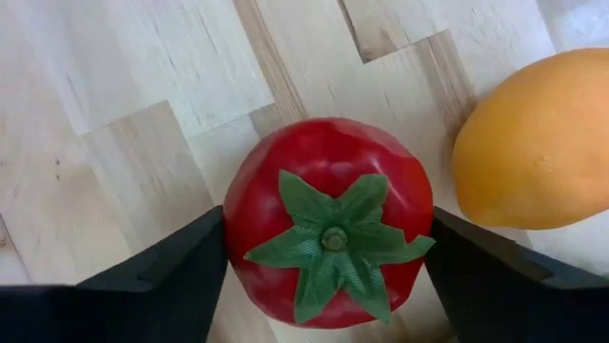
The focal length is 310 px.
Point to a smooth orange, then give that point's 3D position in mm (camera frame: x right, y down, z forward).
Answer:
[538,143], at (77, -8, 100)

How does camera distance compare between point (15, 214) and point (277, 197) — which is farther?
point (15, 214)

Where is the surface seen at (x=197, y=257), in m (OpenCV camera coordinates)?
(-0.025, 0.021, 0.074)

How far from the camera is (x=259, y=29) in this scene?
0.14 m

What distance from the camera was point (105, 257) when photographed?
0.456ft

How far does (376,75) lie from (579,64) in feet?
0.23

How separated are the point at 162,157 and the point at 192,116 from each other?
0.02m

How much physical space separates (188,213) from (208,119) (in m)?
0.04

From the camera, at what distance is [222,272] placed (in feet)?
0.30

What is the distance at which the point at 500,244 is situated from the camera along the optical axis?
7.7cm

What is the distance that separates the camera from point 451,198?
0.15 metres

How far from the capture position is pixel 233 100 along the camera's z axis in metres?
0.14

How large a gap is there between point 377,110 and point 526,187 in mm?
66

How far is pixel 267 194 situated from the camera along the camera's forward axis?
0.278 feet

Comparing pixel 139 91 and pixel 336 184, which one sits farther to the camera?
pixel 139 91

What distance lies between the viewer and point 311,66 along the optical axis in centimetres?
13.9

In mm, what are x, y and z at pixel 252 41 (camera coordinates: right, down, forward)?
(-22, -57, 137)

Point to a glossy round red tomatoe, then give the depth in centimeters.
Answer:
(328, 224), 8.0 centimeters
